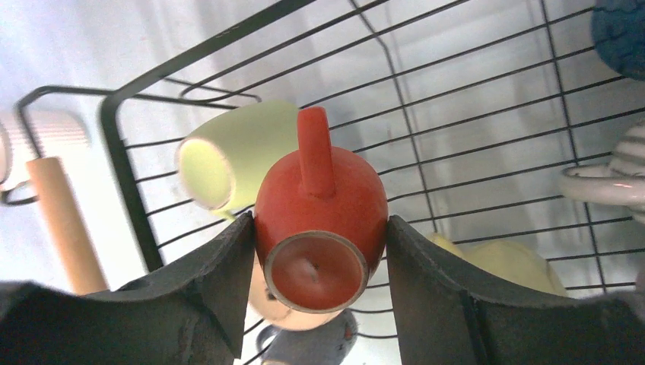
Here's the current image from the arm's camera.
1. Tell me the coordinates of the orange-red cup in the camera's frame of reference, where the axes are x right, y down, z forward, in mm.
[-1, 8, 121]
